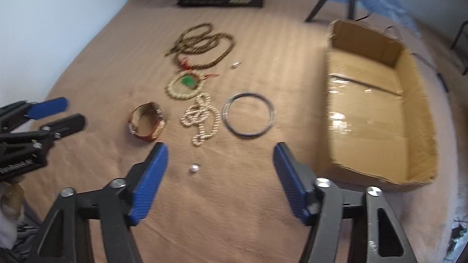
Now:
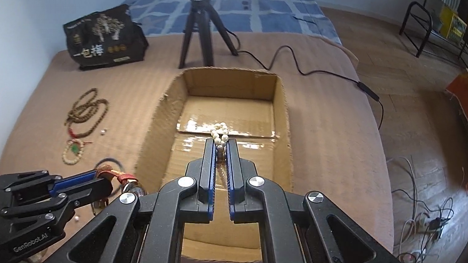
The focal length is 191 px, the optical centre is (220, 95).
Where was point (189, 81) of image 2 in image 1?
[336, 32]
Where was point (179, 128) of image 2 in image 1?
[328, 72]
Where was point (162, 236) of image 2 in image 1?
on the gripper
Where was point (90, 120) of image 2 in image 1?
[210, 52]
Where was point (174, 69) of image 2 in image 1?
[301, 22]
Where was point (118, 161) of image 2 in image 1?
[263, 97]
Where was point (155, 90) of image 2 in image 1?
[289, 35]
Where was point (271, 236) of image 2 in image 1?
on the gripper
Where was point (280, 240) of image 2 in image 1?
on the gripper
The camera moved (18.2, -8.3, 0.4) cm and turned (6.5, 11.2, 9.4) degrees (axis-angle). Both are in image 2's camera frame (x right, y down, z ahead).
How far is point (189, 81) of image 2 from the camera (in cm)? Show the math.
Same point in image 1: (336, 32)
Lens distortion: too large to triangulate
Estimated depth ≈ 32.4 cm
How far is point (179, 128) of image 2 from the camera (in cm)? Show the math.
Same point in image 1: (328, 72)
Lens distortion: too large to triangulate
Estimated depth ≈ 29.9 cm
